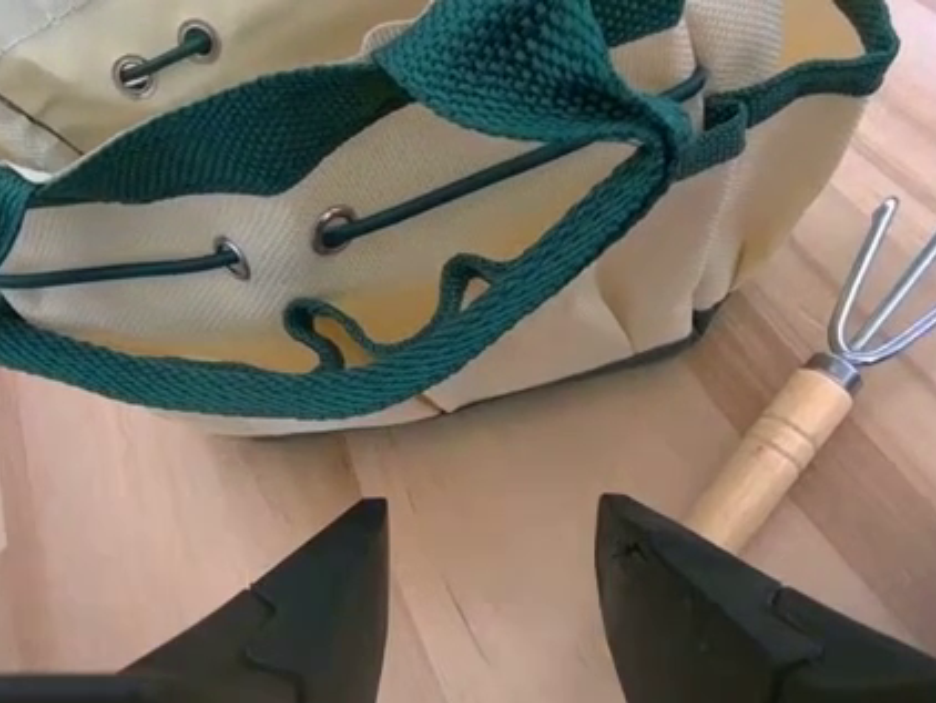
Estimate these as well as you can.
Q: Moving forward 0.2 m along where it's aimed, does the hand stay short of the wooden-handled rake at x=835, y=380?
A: no
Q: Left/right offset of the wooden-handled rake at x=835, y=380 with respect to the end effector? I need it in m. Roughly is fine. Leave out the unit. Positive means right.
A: +0.10
